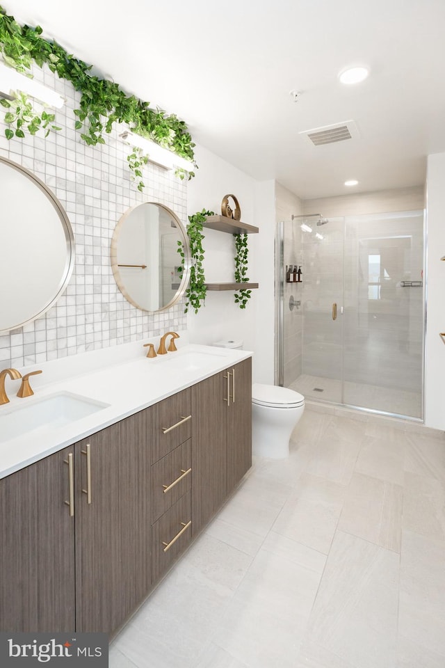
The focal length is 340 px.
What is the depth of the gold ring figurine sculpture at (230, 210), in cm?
287.3
